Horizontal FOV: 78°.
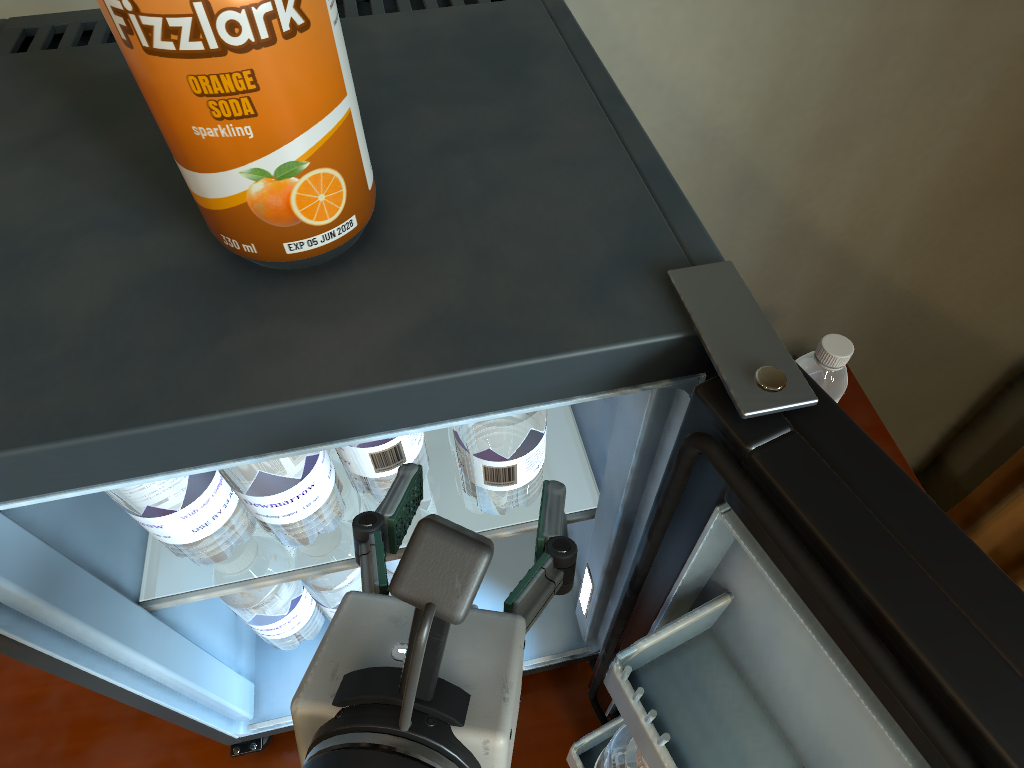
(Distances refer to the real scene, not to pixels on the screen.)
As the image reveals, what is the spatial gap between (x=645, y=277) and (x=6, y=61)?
1.233 ft

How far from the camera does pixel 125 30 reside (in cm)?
17.3

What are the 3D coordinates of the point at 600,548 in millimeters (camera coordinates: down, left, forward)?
(110, -59, 422)

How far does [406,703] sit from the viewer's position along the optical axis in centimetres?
18.4

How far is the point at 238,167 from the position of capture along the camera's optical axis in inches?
7.92

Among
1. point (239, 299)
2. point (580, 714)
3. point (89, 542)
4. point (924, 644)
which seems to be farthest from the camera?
point (580, 714)

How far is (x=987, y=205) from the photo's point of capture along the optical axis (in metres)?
0.732

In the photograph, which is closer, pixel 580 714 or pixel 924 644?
pixel 924 644

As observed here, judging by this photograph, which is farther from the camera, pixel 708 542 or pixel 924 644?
pixel 708 542

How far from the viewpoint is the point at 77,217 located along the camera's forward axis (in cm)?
26.7

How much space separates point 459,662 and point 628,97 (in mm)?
497

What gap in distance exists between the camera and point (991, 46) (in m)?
0.574

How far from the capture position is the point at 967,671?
157 millimetres

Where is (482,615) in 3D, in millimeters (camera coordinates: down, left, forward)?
(93, 12, 254)

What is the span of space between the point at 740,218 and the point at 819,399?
538 millimetres

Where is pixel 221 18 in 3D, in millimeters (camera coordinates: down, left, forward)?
(-97, 77, 168)

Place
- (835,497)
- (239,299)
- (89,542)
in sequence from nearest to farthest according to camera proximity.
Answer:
(835,497), (239,299), (89,542)

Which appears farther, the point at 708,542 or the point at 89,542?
the point at 89,542

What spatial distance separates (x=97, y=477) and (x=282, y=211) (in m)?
0.110

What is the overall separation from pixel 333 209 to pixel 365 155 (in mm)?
25

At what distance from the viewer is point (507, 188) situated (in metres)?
0.275

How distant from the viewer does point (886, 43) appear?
55.6cm

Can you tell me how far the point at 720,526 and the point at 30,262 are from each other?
286mm
